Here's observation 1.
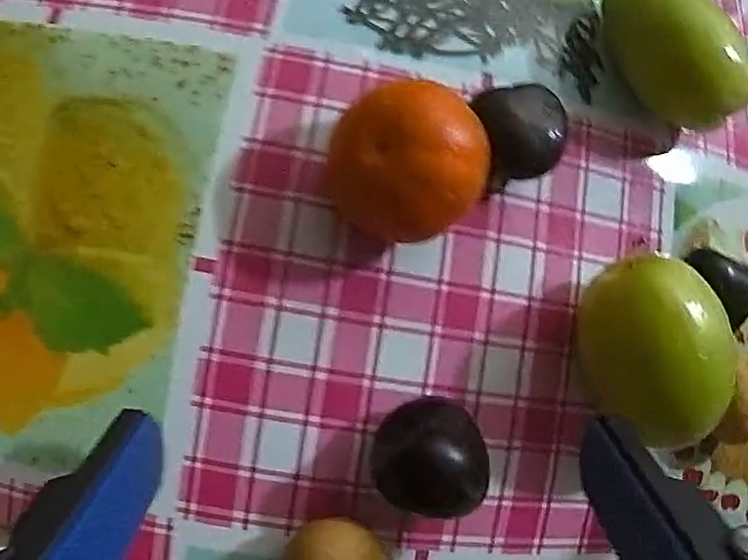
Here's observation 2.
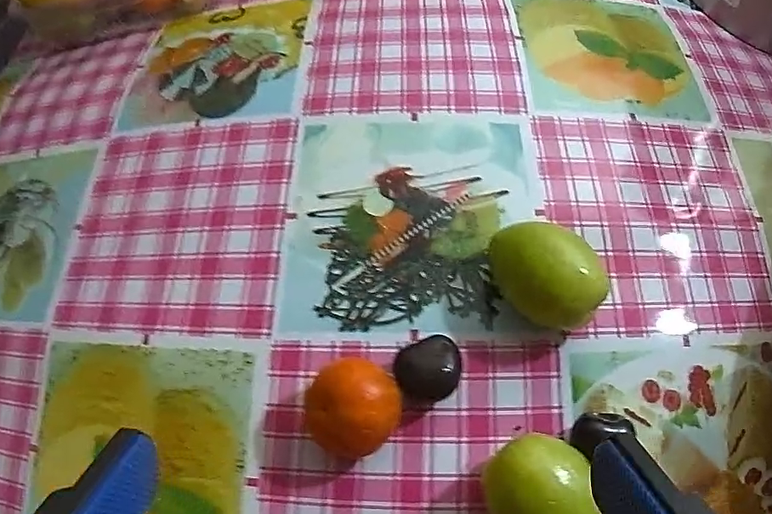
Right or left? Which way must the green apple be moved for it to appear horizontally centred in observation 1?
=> Left
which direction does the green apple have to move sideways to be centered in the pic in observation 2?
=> Left
